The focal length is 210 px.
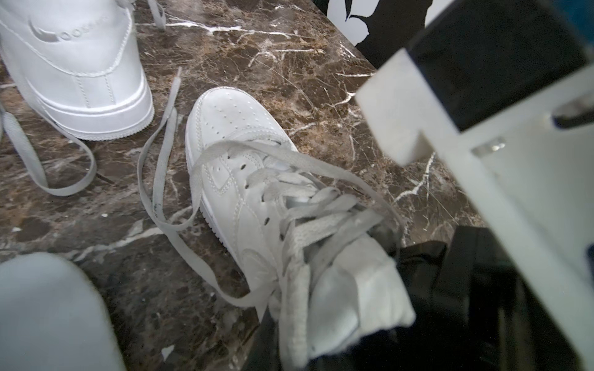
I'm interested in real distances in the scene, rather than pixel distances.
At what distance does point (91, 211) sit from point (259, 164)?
0.137 meters

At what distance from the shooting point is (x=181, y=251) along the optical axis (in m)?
0.163

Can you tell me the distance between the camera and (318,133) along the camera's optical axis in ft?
0.910

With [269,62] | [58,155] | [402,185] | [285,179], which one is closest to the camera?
[285,179]

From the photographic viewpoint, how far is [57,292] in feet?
0.404

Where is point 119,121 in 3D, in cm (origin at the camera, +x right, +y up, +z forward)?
(-13.7, 4.3, 16.6)

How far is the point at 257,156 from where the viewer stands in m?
0.129

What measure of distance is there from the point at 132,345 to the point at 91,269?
0.055m

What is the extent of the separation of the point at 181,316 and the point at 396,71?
0.181m

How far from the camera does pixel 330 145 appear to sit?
0.275 metres

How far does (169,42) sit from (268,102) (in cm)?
14.1

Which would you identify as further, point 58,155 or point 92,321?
point 58,155

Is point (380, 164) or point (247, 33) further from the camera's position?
point (247, 33)

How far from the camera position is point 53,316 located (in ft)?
0.387

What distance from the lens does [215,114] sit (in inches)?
6.48

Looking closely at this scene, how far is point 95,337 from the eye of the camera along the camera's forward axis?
0.117 meters

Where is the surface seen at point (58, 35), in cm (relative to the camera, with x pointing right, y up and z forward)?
(-13.0, 7.5, 11.6)

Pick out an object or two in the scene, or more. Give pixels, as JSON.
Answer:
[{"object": "tongue", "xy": [354, 289]}]
